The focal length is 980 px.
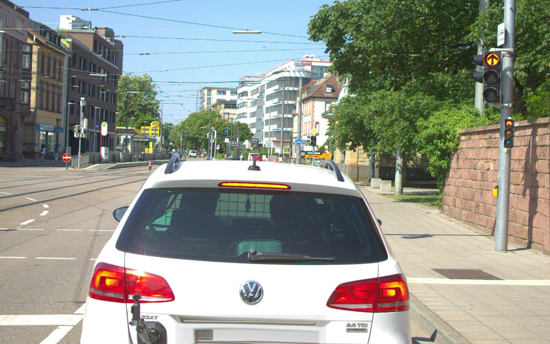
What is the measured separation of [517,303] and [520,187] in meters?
7.89

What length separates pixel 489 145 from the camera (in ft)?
65.8

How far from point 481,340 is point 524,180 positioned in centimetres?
1003

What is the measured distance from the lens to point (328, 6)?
28.8m

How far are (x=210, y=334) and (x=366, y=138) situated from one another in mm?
49825

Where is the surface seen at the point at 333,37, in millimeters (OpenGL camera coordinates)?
(1770, 3791, -28610)

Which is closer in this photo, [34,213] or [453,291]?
[453,291]

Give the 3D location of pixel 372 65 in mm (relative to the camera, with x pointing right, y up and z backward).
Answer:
(3048, 3115, -30015)

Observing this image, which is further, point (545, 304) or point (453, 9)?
point (453, 9)

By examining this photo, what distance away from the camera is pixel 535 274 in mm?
12400

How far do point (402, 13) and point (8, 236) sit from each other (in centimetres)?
1322

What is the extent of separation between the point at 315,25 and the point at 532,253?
1466cm

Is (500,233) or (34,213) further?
(34,213)

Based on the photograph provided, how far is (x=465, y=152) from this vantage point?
22414mm

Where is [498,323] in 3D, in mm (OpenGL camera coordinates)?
(1959, -1337, -8537)

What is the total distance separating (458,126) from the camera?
22.3 m

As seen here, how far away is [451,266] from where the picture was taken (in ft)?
43.9

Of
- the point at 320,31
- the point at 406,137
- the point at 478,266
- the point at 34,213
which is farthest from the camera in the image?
the point at 406,137

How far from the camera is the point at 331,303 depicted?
4537mm

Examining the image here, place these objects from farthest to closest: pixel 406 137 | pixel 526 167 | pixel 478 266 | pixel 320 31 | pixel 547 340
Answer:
pixel 406 137 > pixel 320 31 > pixel 526 167 > pixel 478 266 > pixel 547 340

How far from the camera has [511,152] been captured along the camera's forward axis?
50.2 feet

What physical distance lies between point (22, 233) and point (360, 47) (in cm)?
1451

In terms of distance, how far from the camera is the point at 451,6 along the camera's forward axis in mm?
24867
